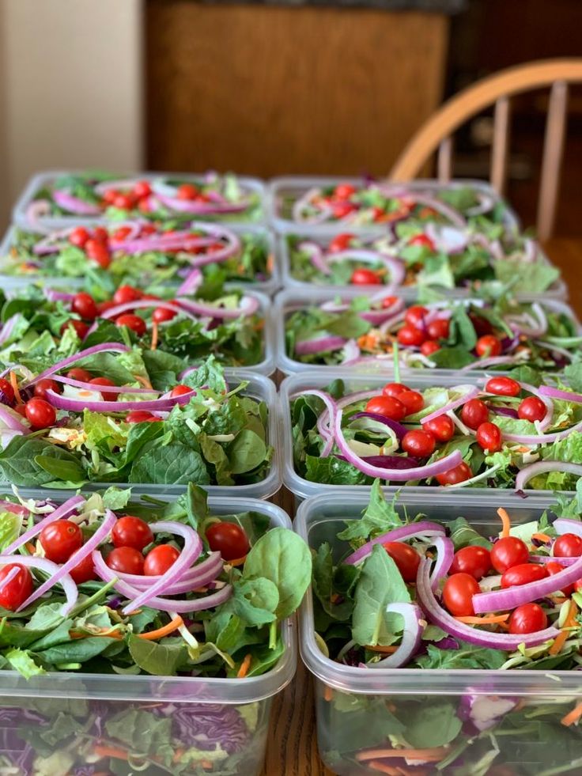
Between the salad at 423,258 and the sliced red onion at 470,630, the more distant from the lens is the salad.
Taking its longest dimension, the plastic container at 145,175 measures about 217 mm.
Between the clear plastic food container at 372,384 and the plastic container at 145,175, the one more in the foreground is the clear plastic food container.
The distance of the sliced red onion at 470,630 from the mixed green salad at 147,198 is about 620 mm.
